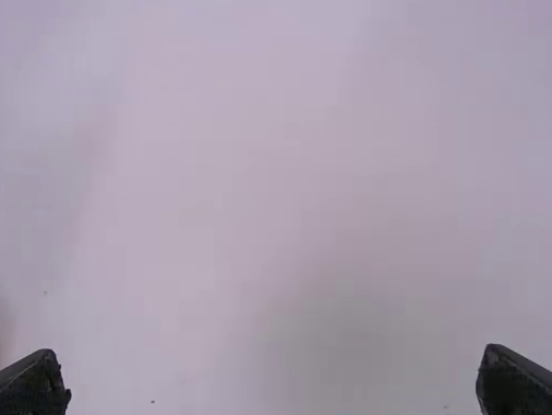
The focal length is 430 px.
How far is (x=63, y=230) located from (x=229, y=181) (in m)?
0.108

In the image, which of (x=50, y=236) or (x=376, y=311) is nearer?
(x=376, y=311)

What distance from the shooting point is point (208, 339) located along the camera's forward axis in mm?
243

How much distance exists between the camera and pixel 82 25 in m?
0.288

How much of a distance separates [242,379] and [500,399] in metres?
0.174

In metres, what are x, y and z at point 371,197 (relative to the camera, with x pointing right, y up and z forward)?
(0.055, 0.006, 0.250)

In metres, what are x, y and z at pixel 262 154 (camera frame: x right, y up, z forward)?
(-0.008, 0.032, 0.261)

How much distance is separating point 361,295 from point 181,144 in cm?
14.1

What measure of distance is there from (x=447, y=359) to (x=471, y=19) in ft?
0.667

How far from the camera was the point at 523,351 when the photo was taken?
0.748ft

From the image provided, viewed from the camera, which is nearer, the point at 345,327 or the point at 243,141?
the point at 345,327

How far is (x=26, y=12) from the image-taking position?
0.294 metres

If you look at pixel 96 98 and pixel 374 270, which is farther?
pixel 96 98

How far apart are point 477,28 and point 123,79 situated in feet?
0.737

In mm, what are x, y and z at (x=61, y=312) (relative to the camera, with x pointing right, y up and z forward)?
(-129, -64, 253)

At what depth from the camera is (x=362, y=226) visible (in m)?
0.248

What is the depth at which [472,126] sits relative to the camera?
0.830ft

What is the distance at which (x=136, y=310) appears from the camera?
0.819 ft

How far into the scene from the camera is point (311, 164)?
0.843 feet

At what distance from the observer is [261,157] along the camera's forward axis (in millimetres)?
260

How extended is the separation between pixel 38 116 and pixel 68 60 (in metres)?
0.042
